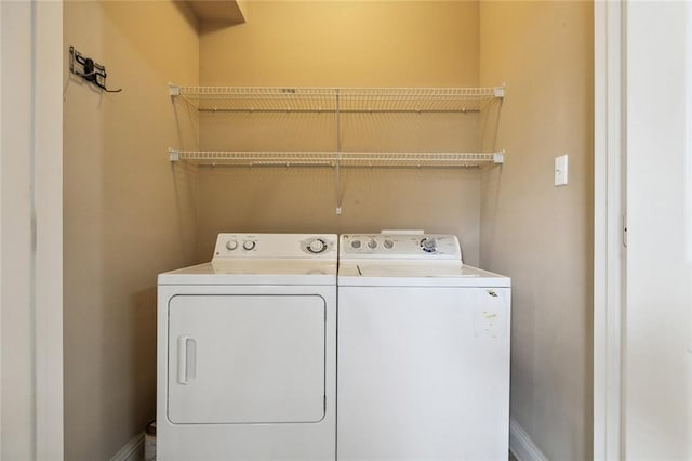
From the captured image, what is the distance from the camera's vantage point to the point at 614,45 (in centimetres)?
90

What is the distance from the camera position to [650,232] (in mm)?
810

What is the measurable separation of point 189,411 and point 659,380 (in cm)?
150

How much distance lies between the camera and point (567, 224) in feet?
3.89

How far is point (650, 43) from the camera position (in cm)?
80

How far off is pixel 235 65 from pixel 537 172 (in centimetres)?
195

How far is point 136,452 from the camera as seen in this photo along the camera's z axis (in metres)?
1.45

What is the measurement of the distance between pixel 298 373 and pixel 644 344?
108 centimetres

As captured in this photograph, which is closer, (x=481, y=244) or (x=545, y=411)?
(x=545, y=411)

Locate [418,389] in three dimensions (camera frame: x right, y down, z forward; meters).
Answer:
(0.28, 0.61, 1.18)

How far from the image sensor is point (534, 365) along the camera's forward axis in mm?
1403

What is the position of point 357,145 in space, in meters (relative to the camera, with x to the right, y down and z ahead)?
(0.08, -0.58, 2.10)

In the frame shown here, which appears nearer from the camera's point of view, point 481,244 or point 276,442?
point 276,442

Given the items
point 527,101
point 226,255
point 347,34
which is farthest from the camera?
point 347,34

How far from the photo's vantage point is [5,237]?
0.72m

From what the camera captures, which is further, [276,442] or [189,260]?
[189,260]

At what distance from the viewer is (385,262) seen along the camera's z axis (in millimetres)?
1694

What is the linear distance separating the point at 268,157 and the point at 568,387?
1941mm

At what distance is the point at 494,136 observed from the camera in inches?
73.3

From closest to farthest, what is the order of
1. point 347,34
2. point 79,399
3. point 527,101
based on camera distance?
1. point 79,399
2. point 527,101
3. point 347,34

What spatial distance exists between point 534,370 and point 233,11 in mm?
2626

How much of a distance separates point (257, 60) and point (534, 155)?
5.88 feet

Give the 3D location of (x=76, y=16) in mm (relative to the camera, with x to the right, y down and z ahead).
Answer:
(-980, -776, 1124)
